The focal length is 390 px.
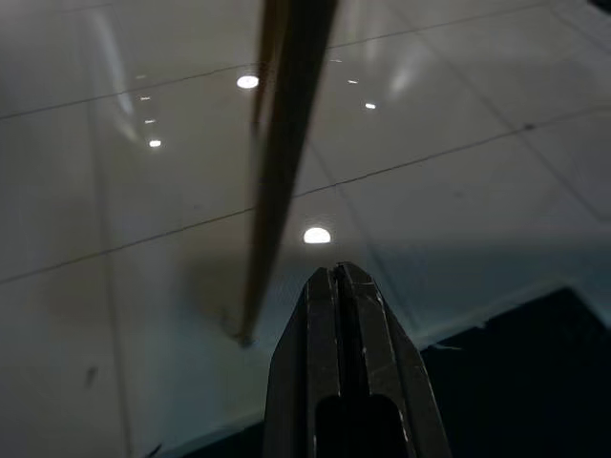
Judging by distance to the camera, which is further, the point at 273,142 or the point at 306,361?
the point at 273,142

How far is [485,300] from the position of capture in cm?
89.9

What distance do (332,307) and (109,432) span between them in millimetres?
825

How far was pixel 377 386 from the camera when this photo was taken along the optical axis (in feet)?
0.23

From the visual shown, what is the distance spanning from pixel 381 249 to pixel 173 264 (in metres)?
0.49

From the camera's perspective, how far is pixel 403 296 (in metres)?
0.89

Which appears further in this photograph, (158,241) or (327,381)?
(158,241)

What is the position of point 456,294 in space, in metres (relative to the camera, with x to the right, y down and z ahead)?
(0.331, 0.150, 0.903)

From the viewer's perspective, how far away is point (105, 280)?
88.3 cm

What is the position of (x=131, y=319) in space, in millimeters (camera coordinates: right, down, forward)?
(-388, 193, 840)

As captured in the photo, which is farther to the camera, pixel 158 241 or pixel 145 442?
pixel 158 241

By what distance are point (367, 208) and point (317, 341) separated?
0.96 meters

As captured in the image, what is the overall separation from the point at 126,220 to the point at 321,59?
2.521 feet

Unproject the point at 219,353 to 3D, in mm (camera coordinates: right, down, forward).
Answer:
(-192, 257, 811)

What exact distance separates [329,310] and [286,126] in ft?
1.19

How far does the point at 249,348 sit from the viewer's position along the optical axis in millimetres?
819

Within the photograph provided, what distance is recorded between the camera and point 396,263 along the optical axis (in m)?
0.94

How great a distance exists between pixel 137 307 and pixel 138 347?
8.8 centimetres

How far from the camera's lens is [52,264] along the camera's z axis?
898 mm

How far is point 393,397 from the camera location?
2.65 inches

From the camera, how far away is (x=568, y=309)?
901 mm

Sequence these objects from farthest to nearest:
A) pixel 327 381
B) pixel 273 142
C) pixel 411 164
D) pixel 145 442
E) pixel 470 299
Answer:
pixel 411 164 > pixel 470 299 > pixel 145 442 > pixel 273 142 > pixel 327 381

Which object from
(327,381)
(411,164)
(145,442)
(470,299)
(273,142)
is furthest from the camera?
(411,164)
